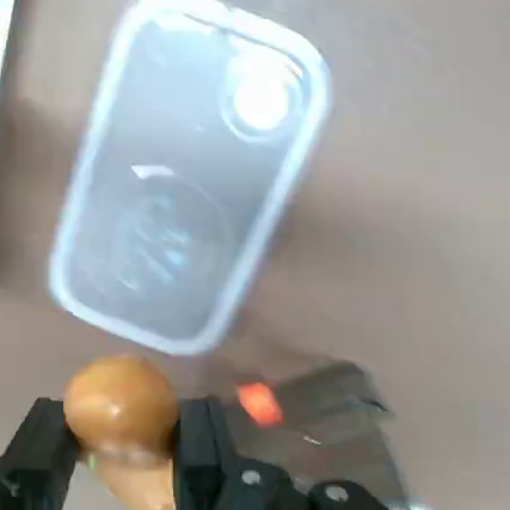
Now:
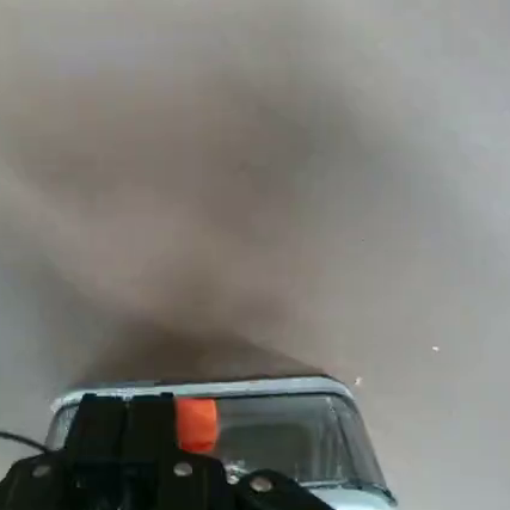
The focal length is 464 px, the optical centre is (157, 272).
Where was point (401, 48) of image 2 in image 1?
[374, 347]
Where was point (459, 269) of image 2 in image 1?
[454, 427]
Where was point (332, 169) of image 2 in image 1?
[364, 396]
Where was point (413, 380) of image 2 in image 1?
[464, 492]
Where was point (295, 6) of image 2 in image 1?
[321, 343]
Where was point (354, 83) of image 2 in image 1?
[358, 363]
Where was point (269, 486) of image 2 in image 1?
on the gripper
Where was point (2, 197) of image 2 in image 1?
hidden
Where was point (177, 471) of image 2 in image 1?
on the gripper
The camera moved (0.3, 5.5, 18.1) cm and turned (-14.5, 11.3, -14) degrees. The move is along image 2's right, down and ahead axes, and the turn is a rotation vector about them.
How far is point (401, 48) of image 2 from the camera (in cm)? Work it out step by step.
In image 1: (374, 347)
Lens distortion: small
Corrected for the turn = (374, 347) rotated by (14.5, -11.3, 14) degrees = (260, 264)
Disparity in y = 264 - 48 = 216 px
Pixels from centre = 264 - 272 = -8 px
Depth = (focal length · move down - pixels from centre · move ahead) / disparity = (464 · 5.5 - (-8) · 18.1) / 216 = (2552 - (-144.8)) / 216 = 2696.8 / 216 = 12.5 cm
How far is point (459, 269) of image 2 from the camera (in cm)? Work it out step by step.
In image 1: (454, 427)
Lens distortion: small
Corrected for the turn = (454, 427) rotated by (14.5, -11.3, 14) degrees = (300, 344)
Disparity in x = 300 - 459 = -159 px
Pixels from centre = 300 - 157 = 143 px
Depth = (focal length · move right - pixels from centre · move ahead) / disparity = (464 · 0.3 - 143 · 18.1) / (-159) = (139.2 - 2588.3) / (-159) = -2449.1 / (-159) = 15.4 cm
